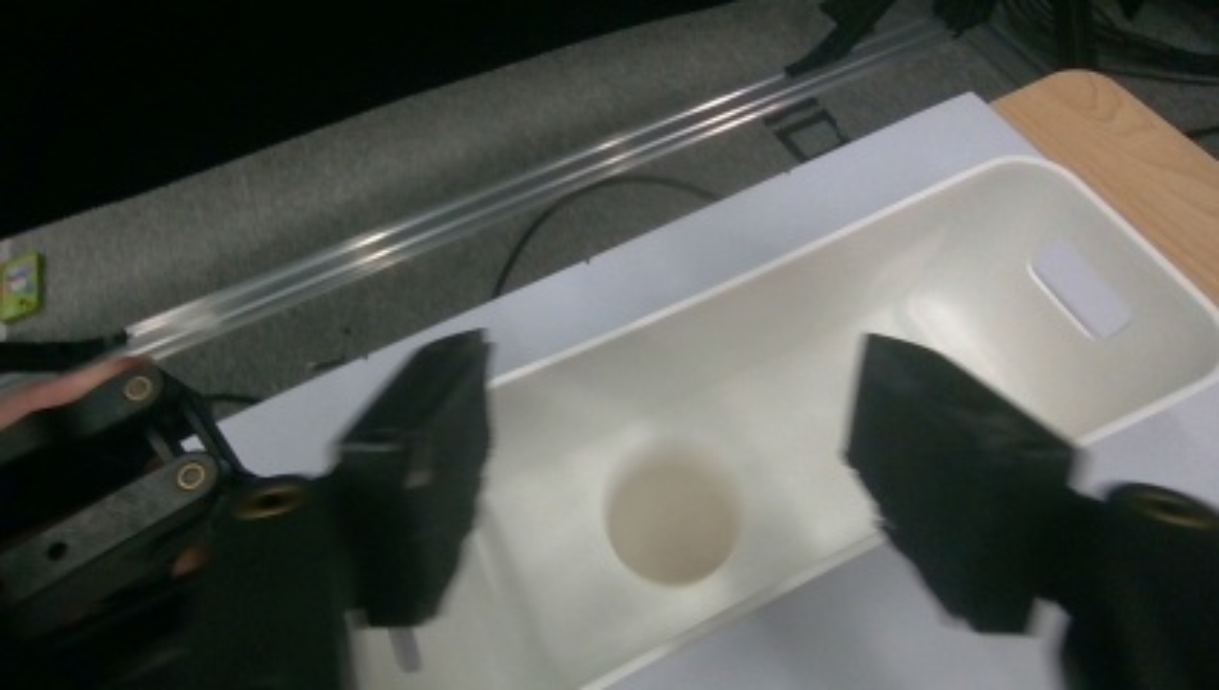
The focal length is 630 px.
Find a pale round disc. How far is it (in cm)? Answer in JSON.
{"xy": [671, 518], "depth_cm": 27.3}
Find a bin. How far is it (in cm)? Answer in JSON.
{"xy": [803, 375], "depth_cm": 29.2}
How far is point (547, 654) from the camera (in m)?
0.254
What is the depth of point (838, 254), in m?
0.228
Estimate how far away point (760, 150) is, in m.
1.202
